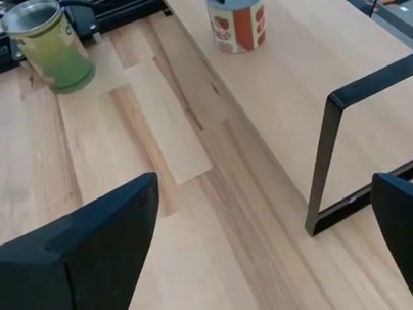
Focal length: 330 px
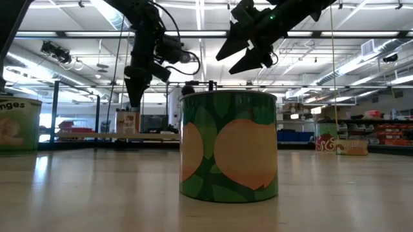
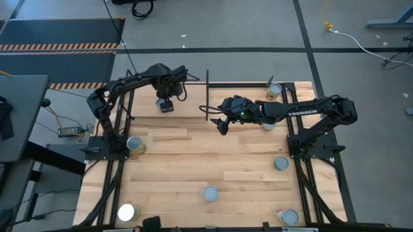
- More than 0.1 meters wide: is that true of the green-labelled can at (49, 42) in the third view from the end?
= no
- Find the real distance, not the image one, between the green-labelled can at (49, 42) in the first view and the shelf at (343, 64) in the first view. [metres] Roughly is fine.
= 0.33
